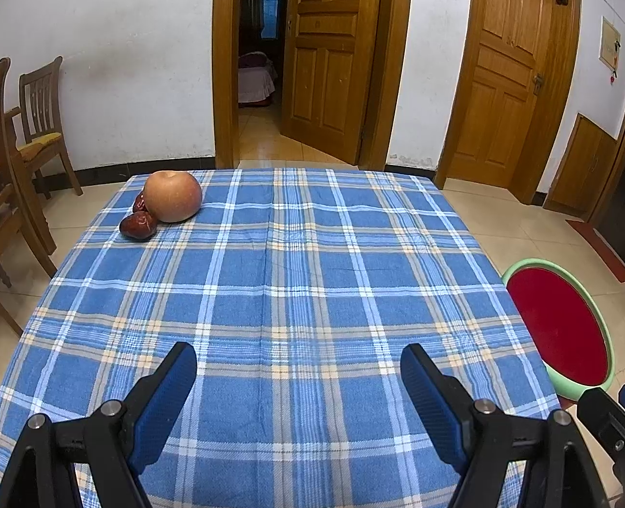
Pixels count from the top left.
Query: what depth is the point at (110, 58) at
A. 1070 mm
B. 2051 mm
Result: A
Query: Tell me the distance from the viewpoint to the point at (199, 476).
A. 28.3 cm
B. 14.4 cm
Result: B
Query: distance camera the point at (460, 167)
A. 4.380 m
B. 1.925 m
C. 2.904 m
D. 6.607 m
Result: B
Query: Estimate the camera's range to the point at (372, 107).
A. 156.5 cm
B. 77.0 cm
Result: A
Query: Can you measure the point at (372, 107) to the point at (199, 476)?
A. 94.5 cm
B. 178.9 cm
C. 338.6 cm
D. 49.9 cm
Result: B
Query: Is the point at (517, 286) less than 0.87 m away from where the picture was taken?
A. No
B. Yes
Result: B
